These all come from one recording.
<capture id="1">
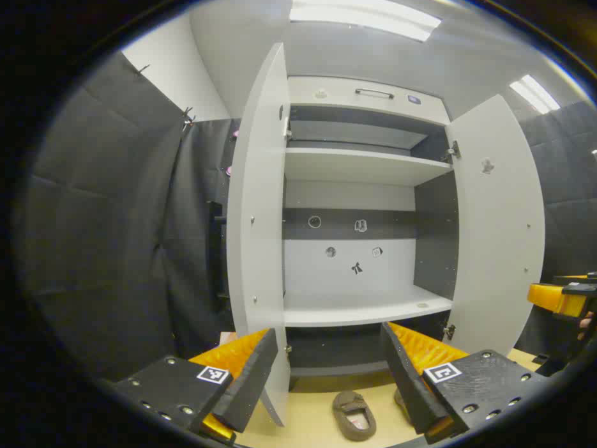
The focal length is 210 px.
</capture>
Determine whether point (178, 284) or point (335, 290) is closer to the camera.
Point (335, 290).
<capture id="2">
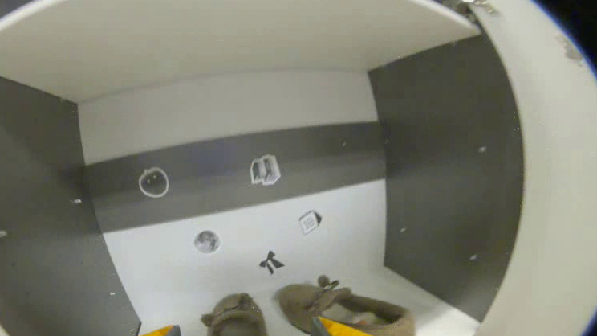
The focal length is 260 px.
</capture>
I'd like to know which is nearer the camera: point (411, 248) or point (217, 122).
Point (217, 122).
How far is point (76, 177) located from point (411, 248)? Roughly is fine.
57 cm.
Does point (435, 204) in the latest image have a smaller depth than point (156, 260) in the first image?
Yes.
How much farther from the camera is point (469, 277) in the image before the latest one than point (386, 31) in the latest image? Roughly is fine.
9 cm.
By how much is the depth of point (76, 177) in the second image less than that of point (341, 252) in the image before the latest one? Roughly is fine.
40 cm.
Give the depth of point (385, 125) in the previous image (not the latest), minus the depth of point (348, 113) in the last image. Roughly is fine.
12 cm.
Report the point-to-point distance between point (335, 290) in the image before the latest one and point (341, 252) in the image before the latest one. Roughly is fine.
15 cm.
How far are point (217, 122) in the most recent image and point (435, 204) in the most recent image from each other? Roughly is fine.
37 cm.
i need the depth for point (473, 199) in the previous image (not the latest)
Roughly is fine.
37 cm.
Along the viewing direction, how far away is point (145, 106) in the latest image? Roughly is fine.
32 cm.
